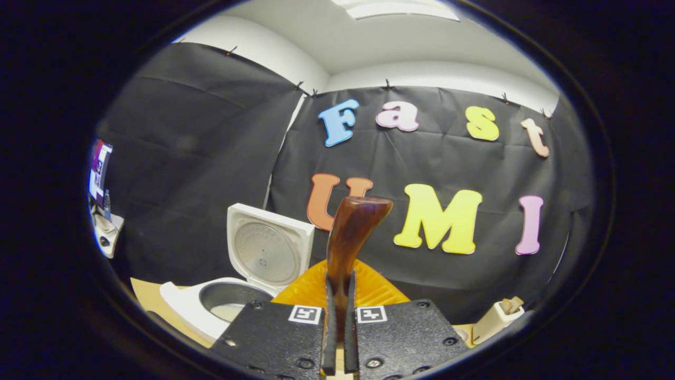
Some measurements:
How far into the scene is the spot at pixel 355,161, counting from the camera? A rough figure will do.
92 centimetres
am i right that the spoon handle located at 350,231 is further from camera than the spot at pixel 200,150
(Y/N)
N
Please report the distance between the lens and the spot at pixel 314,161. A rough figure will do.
102 centimetres
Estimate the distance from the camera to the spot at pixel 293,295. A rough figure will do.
8 centimetres
